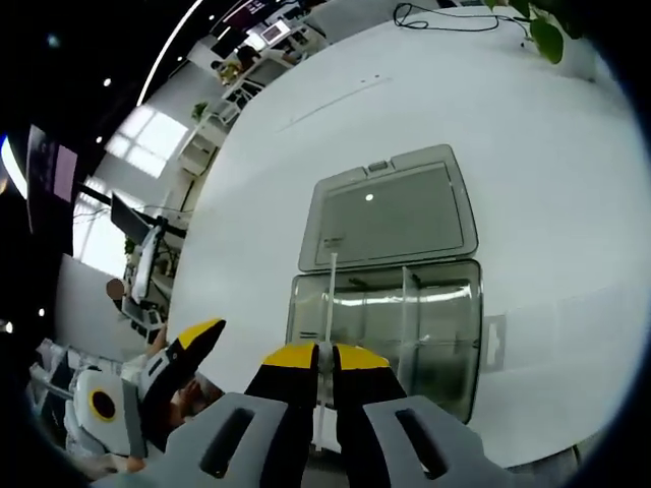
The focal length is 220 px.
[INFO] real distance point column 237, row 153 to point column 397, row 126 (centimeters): 54.6
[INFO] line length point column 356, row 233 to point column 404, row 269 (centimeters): 7.6
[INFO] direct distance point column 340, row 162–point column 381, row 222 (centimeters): 14.6
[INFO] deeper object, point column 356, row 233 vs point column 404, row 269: point column 356, row 233
